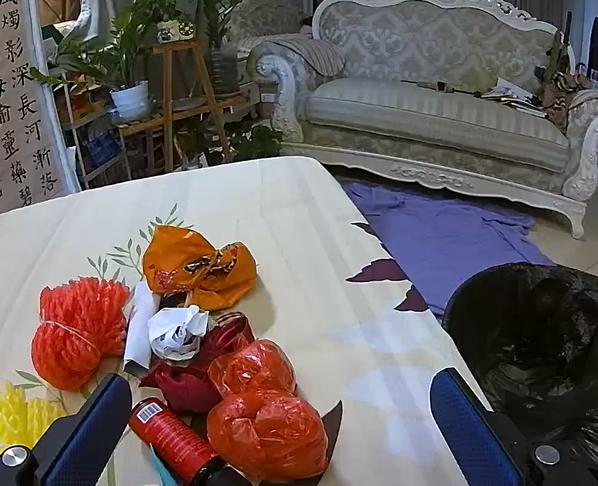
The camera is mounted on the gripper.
Depth of the spot at 75,71 from the viewer?
approximately 112.8 cm
The spot at 376,313 vs the spot at 290,437: how much deeper into the scene is the first?
approximately 10.8 cm
The spot at 128,48 is it farther from camera than the spot at 295,44? (yes/no)
no
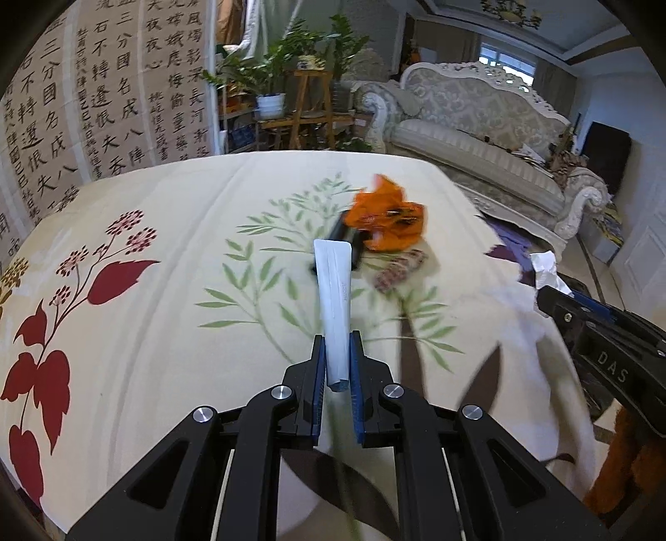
Depth of the spot at 138,331 from the viewer?
approximately 13.9 cm
The spot at 471,124 vs the spot at 240,132: how much deeper into the scene is the first?
approximately 30.3 cm
The spot at 436,137 is it farther from camera than the spot at 303,103? (yes/no)
yes
